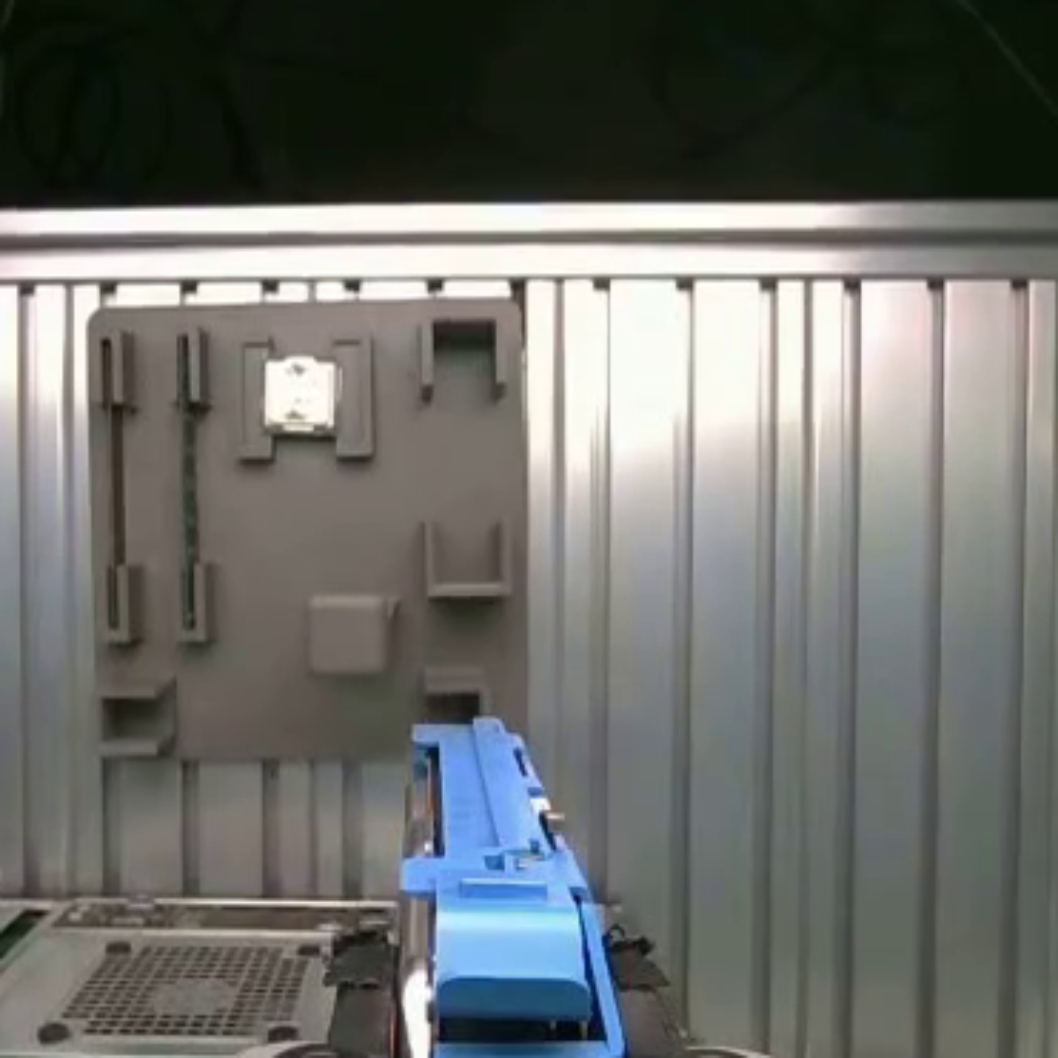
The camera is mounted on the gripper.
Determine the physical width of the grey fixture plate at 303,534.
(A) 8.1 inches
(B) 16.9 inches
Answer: A
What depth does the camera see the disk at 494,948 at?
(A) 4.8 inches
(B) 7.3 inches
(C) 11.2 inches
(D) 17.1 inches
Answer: A
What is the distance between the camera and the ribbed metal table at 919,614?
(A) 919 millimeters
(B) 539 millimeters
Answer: B
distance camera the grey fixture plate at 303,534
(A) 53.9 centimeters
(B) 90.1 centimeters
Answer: A
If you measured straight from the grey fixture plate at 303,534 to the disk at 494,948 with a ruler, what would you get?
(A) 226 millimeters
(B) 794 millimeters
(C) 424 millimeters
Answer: C
